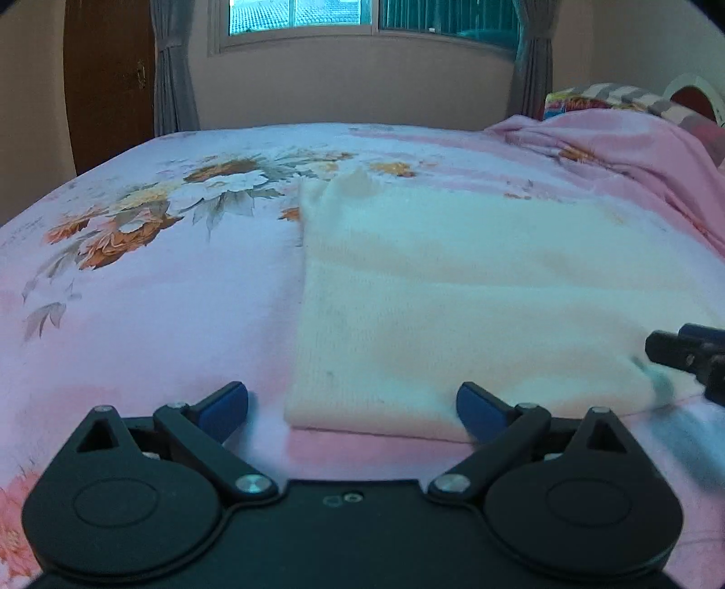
Operator: Find a brown door and give the pixel.
Robot: (x=108, y=81)
Operator: Point to a cream knit garment, then give the depth in cm.
Robot: (x=476, y=295), 20.3 centimetres
Operator: Which one is closer to the lens, the pink floral bed sheet near (x=158, y=281) or point (x=632, y=354), in this image?
Robot: point (x=632, y=354)
